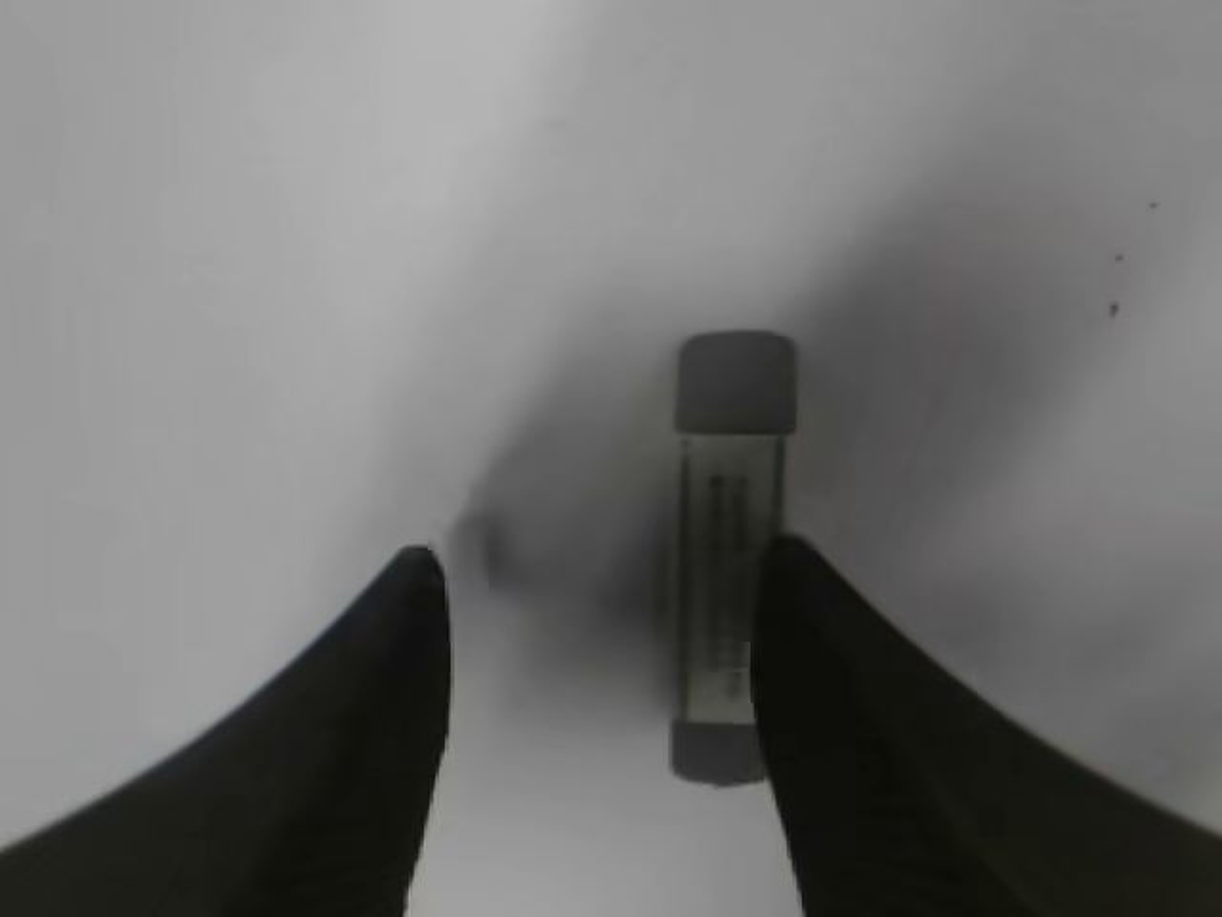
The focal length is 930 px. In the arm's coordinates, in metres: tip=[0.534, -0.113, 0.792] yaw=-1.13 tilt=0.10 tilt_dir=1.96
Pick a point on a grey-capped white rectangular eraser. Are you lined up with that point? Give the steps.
Grey-capped white rectangular eraser: pixel (730, 556)
Going straight down, the gripper lands at: (606, 614)
Offset right in the picture ≈ 0.015 m
Offset up in the picture ≈ 0.011 m
Picture right, in the arm's axes = (cos(yaw), sin(yaw)) = (cos(-1.13), sin(-1.13)) = (0.427, -0.904)
Picture up, in the arm's axes = (-sin(yaw), cos(yaw)) = (0.904, 0.427)
Move = offset right * picture right + offset up * picture up = 0.015 * (0.427, -0.904) + 0.011 * (0.904, 0.427) = (0.016, -0.009) m
New position = tip + move = (0.534, -0.113) + (0.016, -0.009) = (0.550, -0.122) m
Distance to move = sqrt(0.016^2 + (-0.009)^2) = 0.018 m
Lined up (within 0.02 m)? 0.018 < 0.02, so yes
